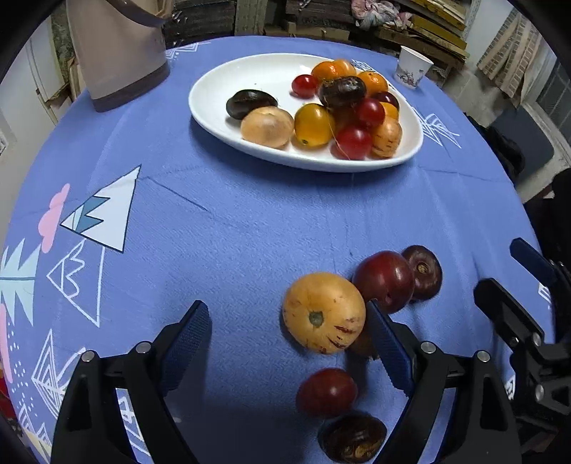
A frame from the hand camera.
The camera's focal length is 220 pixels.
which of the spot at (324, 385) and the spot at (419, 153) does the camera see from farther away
The spot at (419, 153).
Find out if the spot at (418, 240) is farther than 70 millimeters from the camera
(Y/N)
Y.
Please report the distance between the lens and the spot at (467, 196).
202 millimeters.
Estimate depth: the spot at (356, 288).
123 millimeters.
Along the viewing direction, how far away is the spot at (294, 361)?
123 millimeters.
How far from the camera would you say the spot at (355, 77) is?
134 millimeters.
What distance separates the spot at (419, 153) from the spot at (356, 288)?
206 millimeters.
